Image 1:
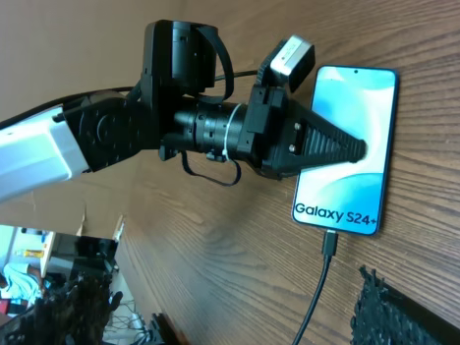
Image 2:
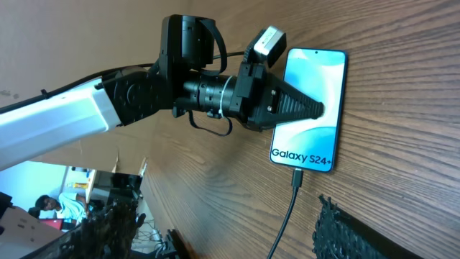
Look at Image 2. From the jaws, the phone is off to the right as seen in the photo.
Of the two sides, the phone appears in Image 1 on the right.
